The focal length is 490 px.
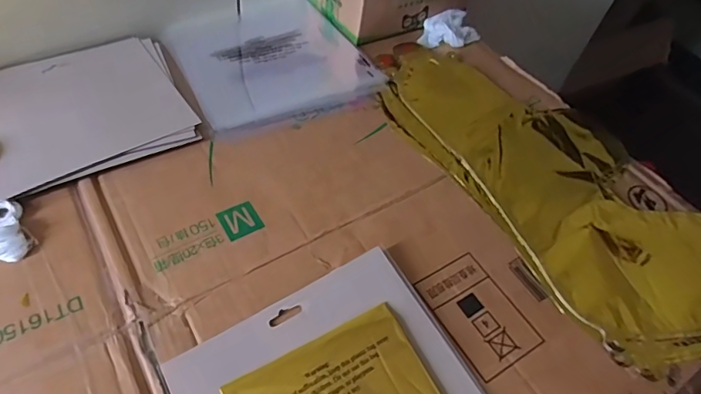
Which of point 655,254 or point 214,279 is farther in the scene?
point 655,254

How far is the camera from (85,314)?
363 mm

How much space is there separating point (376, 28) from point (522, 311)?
0.375m

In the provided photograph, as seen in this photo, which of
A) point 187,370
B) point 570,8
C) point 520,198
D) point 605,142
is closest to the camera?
point 187,370

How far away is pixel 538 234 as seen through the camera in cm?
46.7

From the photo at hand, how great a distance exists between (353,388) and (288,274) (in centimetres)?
10.4

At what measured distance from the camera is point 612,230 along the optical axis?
48.8cm

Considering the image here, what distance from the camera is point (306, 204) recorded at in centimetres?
45.2

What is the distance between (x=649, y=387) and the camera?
16.05 inches

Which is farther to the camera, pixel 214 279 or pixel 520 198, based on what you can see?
pixel 520 198

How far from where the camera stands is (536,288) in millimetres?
441

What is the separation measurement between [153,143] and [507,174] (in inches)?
13.82

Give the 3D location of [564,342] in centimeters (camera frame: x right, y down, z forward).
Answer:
(16.9, 11.6, 41.5)

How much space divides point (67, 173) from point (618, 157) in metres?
0.567

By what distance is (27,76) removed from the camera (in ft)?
1.628

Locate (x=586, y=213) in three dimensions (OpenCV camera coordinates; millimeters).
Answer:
(222, 14, 488)

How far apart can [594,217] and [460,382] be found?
8.62 inches

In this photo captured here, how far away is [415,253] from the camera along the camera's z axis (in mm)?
439

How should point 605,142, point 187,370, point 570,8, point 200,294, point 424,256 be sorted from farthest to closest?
point 570,8
point 605,142
point 424,256
point 200,294
point 187,370

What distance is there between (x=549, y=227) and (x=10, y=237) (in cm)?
47.0

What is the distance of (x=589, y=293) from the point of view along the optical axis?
1.453 feet

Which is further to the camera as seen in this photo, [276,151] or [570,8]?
[570,8]

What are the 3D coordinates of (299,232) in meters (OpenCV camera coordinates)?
(-0.046, 0.031, 0.432)
